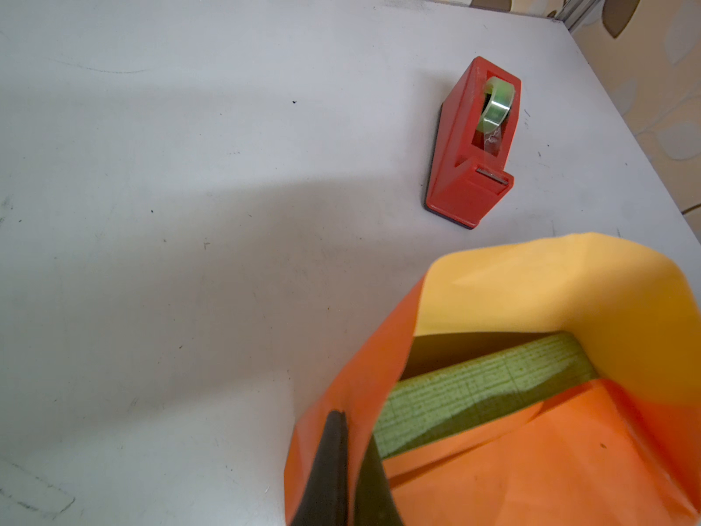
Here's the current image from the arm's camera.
(1) Which object has the greater depth, the paper at x=499, y=477 or the surface at x=352, y=129? Tell me briefly.
Solution: I think the surface at x=352, y=129.
(2) Is the gap between the camera and the surface at x=318, y=248 smaller than 20 cm? (Y/N)
Solution: N.
(3) How far is the paper at x=499, y=477 from the surface at x=480, y=387? Tell me briefly.
Solution: My estimate is 2.7 cm.
(4) Where along the depth axis is the surface at x=480, y=387, counting from the camera? Tell me briefly.
Solution: Maybe 11.2 cm.
(5) What is the distance between the camera and the surface at x=232, y=33? Tell me briefly.
Solution: I'd say 30.9 cm.
(6) Could you check if the surface at x=508, y=130 is closer to the camera than 50 cm? (Y/N)
Solution: Y.
